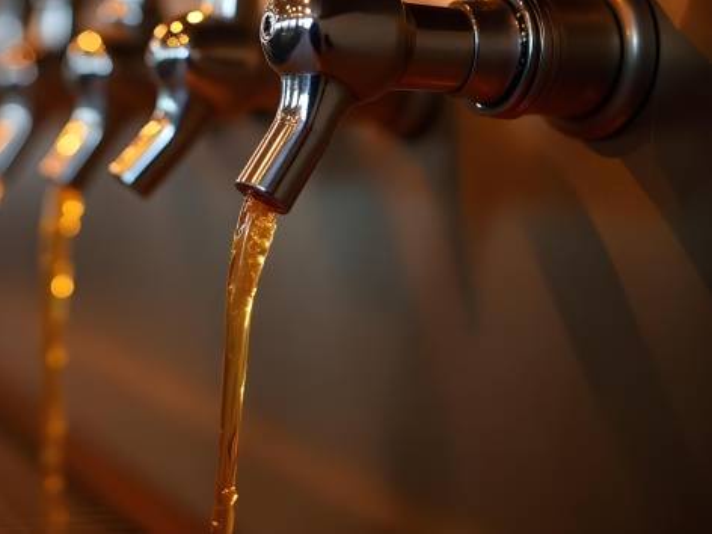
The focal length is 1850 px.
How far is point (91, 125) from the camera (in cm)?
70.5
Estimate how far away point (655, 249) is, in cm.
59.1
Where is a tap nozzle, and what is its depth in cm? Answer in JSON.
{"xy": [448, 55], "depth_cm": 55.5}
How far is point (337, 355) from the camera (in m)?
0.720
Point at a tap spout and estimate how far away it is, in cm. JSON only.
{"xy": [202, 61], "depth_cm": 62.0}
